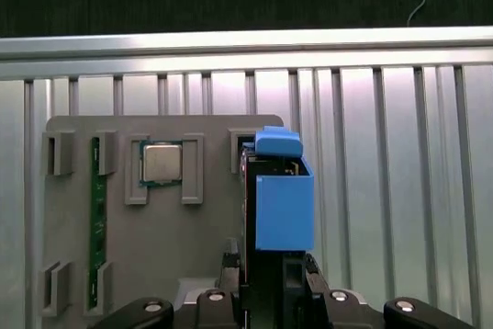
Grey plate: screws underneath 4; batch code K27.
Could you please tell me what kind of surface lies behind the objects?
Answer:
It is a silvery, metallic-looking surface with long parallel grooves.
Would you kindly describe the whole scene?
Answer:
A grey plate with raised holders carries a square metal-topped chip and a narrow green circuit board. A blue and black object sits in front of its right side, with black gripper parts along the bottom edge. Behind everything is a grooved, silvery surface.
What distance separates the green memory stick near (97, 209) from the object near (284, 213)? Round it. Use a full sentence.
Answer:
From the green memory stick near (97, 209) to the object near (284, 213) it is 22cm.
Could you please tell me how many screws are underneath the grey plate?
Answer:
4 screws
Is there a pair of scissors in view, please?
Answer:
No, there isn't.
